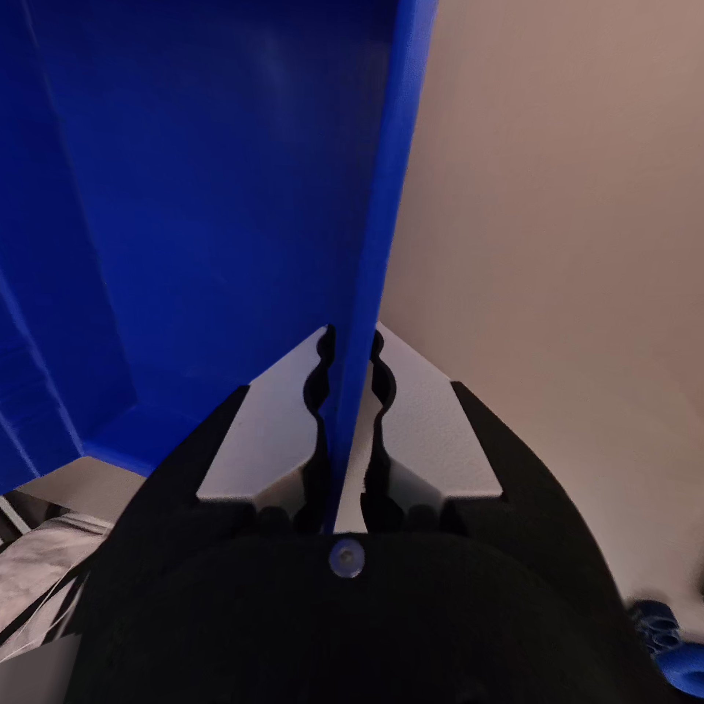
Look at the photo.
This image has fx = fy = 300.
pixel (426, 453) distance from lens - 7.3 cm
pixel (268, 363) camera range - 18.7 cm
pixel (439, 201) camera distance - 13.4 cm
Distance (pixel (546, 425), pixel (268, 363)) - 17.2 cm
3D distance between pixel (426, 453) and pixel (178, 54) - 17.9 cm
measured depth of pixel (178, 54) - 12.1 cm
